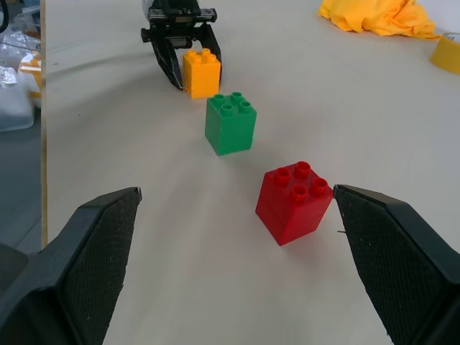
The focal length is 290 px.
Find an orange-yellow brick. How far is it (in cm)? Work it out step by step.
Pixel: (200, 67)
Edges: (201, 52), (201, 97)
Apparent span = 97 - 52 = 45 px
True span ≈ 4.3 cm
Depth = focal length × true span / apparent span = 290 × 4.3 / 45 = 27.7 cm
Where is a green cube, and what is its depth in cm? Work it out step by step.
Pixel: (231, 115)
Edges: (230, 95), (230, 152)
Apparent span = 152 - 95 = 57 px
True span ≈ 4.6 cm
Depth = focal length × true span / apparent span = 290 × 4.6 / 57 = 23.4 cm
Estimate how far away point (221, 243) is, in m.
0.172
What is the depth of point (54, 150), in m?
0.219
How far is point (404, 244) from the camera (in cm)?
6.7
